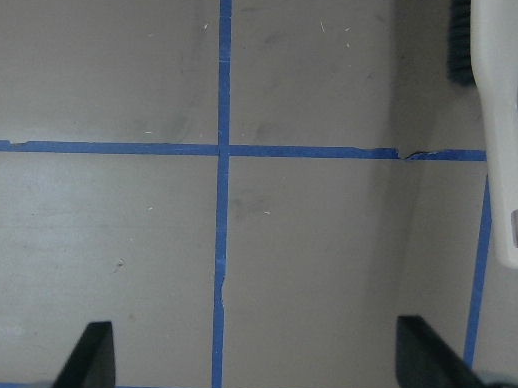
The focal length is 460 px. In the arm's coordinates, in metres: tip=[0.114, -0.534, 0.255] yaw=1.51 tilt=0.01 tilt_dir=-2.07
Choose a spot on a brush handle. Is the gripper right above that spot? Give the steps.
Brush handle: at (505, 155)
Going straight down, the gripper lands at: (236, 198)
Error right in the picture ≈ 0.195 m
Error up in the picture ≈ 0.041 m
Picture right, in the arm's axes = (cos(yaw), sin(yaw)) = (cos(1.51), sin(1.51)) = (0.061, 0.998)
Picture up, in the arm's axes = (-sin(yaw), cos(yaw)) = (-0.998, 0.061)
Move = error right × picture right + error up × picture up = 0.195 × (0.061, 0.998) + 0.041 × (-0.998, 0.061) = (-0.029, 0.197) m
Goal = tip + move = (0.114, -0.534) + (-0.029, 0.197) = (0.085, -0.337) m
Length of the move = √((-0.029)² + 0.197²) = 0.199 m
Lined up (within 0.02 m)? 0.199 ≥ 0.02, so no
